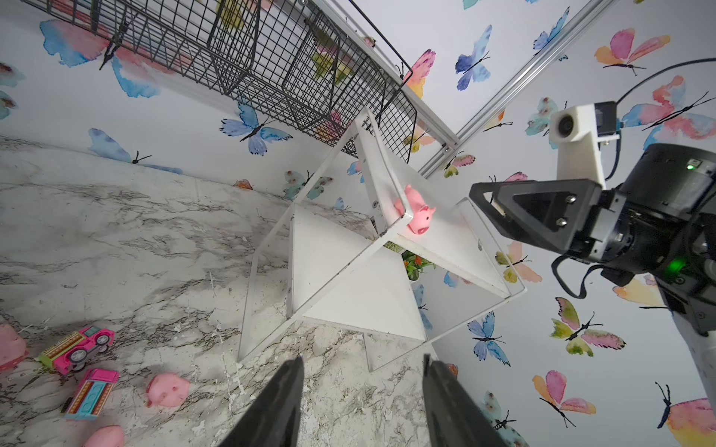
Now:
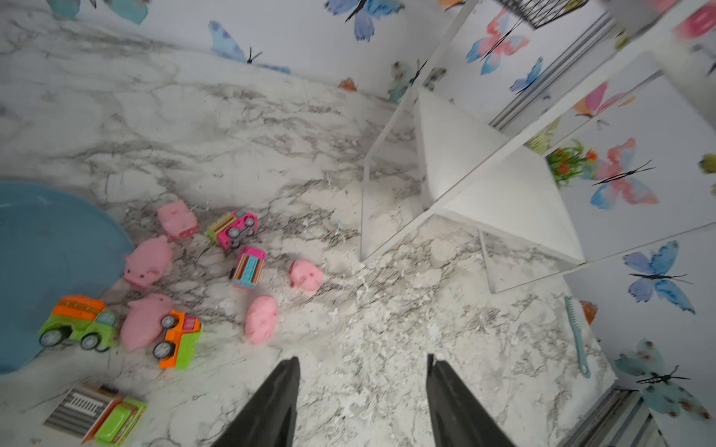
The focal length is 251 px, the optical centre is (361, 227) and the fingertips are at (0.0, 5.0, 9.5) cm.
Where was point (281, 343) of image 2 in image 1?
out of view
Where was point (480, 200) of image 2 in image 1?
[339, 303]
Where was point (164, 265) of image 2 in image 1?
out of view
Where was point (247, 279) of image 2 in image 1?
[87, 411]
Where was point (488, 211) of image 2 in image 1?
[345, 311]
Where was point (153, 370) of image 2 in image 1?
out of view
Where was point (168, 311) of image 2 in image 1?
out of view
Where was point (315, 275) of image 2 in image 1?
[179, 388]
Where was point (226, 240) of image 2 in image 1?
[65, 365]
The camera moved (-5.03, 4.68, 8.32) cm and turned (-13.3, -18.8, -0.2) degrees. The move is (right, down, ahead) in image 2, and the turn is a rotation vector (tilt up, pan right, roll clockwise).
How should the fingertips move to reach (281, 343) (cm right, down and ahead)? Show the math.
Same point in image 1: out of view, so can't triangulate
Depth by eye: about 29.0 cm
Right of the camera: about -9.3 cm
Down from the camera: about 12.5 cm
From the fingertips = (right, down, depth) - fingertips = (-9.3, 12.5, 29.0) - (0.0, 5.0, 9.5) = (-9.3, 7.5, 19.5) cm
Between the fingers? no
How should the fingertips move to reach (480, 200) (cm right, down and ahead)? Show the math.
Same point in image 1: (339, 303)
Lens distortion: small
With the camera's turn undone = (339, 303) rotated by (13.3, 18.8, 0.2) degrees = (422, 243)
Disparity in x = 422 - 480 = -58 px
Pixels from centre = 422 - 361 = 61 px
Depth = (focal length * move right - pixels from centre * move ahead) / disparity = (251 * (-5.03) - 61 * 8.32) / (-58) = (-1262.53 - 507.52) / (-58) = -1770.05 / (-58) = 30.5 cm
Right of the camera: about 14.4 cm
Down from the camera: about -3.1 cm
From the fingertips = (right, down, depth) - fingertips = (14.4, -3.1, 30.5) - (0.0, 5.0, 9.5) = (14.4, -8.1, 21.0) cm
Between the fingers? no
